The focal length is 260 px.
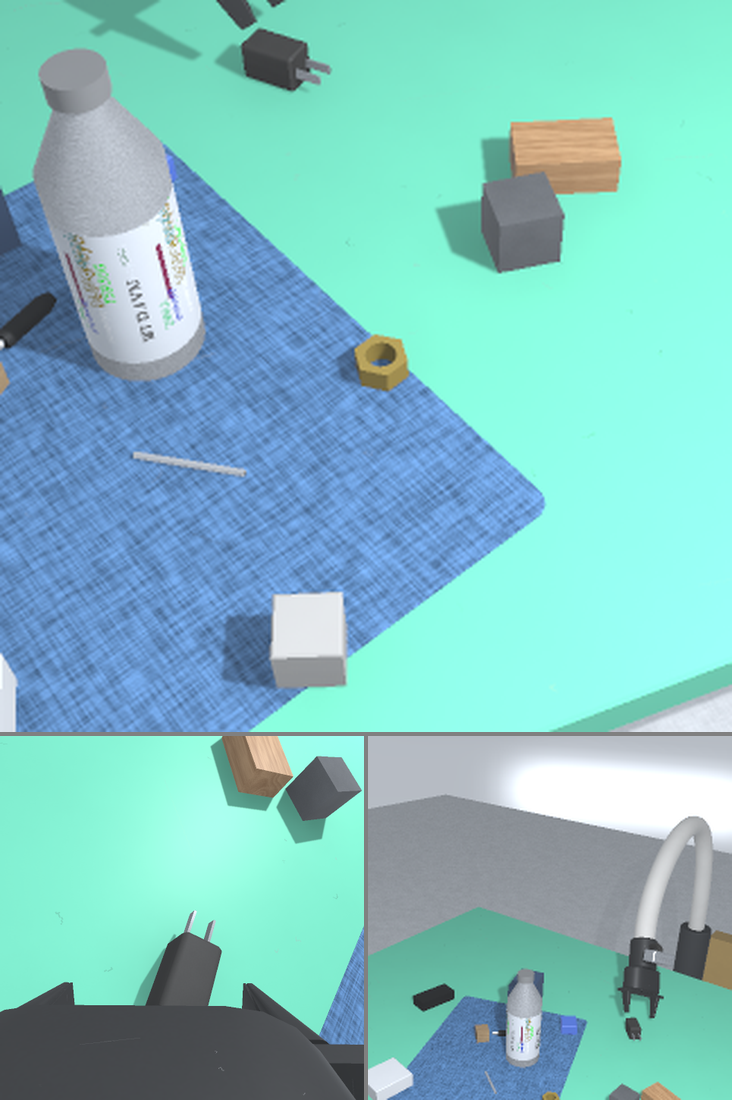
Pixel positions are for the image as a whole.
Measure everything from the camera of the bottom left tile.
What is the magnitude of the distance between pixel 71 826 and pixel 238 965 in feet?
0.43

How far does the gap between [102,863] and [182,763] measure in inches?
4.63

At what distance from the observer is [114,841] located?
163mm

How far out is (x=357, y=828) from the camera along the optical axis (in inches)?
11.20

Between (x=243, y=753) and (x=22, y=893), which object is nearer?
(x=22, y=893)

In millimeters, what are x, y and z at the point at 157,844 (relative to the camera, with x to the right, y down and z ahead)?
(-16, -49, 175)

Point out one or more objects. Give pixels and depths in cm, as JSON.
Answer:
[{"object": "charger", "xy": [186, 970], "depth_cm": 12.4}, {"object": "block", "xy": [258, 764], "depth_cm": 20.9}]

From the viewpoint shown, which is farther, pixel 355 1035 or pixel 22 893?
pixel 355 1035

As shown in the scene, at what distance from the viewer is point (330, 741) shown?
0.33 meters

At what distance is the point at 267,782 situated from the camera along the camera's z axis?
224 mm

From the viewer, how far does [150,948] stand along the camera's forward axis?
149 millimetres

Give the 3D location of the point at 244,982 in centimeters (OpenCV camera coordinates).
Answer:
(3.9, 4.0, 16.6)

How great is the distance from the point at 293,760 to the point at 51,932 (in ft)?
0.95

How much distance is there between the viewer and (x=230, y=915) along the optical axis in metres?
0.18

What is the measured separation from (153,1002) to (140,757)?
0.575ft

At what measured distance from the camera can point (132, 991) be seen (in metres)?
0.14

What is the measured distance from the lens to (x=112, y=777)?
0.18 metres
